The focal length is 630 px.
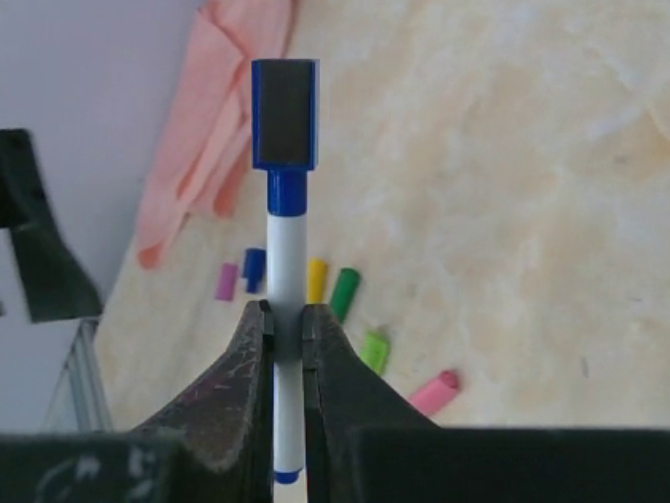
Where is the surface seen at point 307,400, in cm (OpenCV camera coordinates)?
(-0.4, 2.1, 8.9)

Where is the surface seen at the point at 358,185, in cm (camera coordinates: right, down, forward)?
(1.5, -4.2, 39.2)

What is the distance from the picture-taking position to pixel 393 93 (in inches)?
15.11

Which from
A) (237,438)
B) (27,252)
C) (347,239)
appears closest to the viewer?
(237,438)

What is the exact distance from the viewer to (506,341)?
0.28 meters

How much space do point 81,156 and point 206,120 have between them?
21.9cm

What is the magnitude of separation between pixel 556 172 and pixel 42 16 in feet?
2.03

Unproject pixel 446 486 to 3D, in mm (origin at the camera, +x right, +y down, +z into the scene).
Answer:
(6, 12, 33)

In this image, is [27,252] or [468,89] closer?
[27,252]

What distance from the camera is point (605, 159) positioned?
25.5 centimetres

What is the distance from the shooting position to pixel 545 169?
278 mm

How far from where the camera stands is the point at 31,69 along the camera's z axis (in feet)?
2.25

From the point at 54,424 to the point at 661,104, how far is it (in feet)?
2.73

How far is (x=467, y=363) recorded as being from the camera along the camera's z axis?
291 mm

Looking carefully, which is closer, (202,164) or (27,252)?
(27,252)

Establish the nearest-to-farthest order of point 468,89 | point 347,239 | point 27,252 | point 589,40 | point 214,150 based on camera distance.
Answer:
point 589,40
point 27,252
point 468,89
point 347,239
point 214,150

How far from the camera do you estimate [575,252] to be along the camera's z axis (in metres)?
0.26

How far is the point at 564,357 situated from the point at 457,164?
0.12 m

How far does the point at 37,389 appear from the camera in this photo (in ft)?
2.82

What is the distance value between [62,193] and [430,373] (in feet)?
1.99

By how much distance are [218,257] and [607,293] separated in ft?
1.18

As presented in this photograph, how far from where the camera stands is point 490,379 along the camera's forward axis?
0.28 metres

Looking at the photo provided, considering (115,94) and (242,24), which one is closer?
(242,24)
